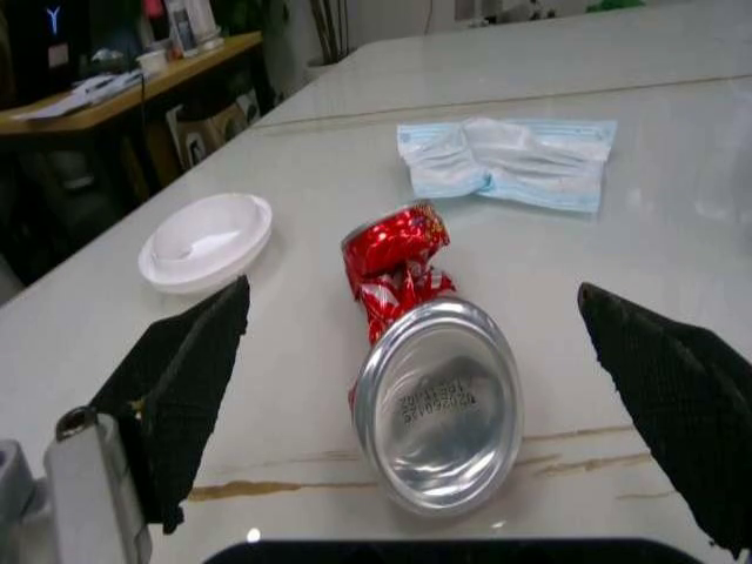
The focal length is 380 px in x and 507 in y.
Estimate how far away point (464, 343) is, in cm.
11.7
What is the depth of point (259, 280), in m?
0.254
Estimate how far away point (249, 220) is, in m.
0.290
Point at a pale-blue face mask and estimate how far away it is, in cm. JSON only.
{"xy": [546, 163], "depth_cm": 28.3}
